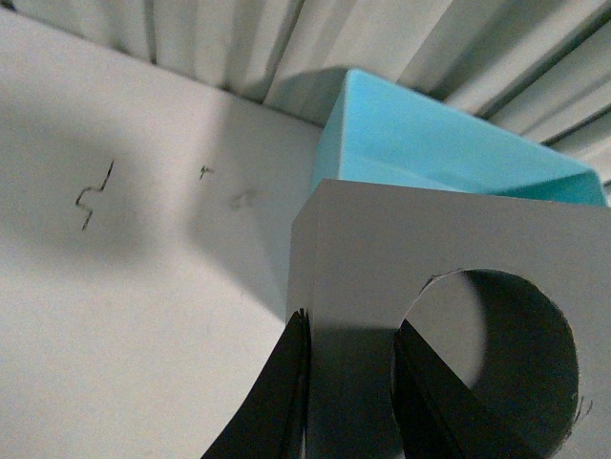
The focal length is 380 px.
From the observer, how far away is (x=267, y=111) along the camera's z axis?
43.5 centimetres

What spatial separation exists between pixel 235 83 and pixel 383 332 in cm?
38.8

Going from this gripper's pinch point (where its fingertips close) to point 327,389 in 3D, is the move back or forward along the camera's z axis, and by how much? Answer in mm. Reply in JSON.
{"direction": "back", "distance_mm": 18}

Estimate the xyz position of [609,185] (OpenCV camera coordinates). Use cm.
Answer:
(37.2, -6.0, 46.1)

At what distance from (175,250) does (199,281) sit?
35 mm

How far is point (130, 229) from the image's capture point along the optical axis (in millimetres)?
324

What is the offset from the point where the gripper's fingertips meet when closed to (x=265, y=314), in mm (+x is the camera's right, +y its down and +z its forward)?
(-43, 47, 231)

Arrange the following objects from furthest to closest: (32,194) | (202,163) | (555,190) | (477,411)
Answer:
1. (555,190)
2. (202,163)
3. (32,194)
4. (477,411)

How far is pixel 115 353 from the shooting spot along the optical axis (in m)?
0.281

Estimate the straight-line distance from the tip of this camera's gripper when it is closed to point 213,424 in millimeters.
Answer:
230

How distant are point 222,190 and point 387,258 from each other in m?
0.302

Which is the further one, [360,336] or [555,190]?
[555,190]

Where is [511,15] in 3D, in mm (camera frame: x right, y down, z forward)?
(167, -178, 307)

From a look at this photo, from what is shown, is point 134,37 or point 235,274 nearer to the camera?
point 235,274

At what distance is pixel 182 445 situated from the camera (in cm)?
27.0

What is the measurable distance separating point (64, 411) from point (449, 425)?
0.282 metres

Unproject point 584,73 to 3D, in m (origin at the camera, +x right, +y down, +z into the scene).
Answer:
(0.242, -0.140, 0.327)

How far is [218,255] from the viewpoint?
1.118 ft

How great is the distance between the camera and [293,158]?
1.370 feet

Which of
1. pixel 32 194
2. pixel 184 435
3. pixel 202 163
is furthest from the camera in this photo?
pixel 202 163

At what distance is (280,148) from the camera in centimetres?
41.8

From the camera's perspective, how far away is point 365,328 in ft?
0.285

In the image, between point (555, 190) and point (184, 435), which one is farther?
point (555, 190)

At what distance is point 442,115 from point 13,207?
15.55 inches

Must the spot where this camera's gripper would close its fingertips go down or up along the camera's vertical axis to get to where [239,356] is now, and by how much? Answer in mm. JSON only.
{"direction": "down", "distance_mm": 77}

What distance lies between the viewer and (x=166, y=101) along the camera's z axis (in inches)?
15.50

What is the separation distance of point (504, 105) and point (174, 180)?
0.342 metres
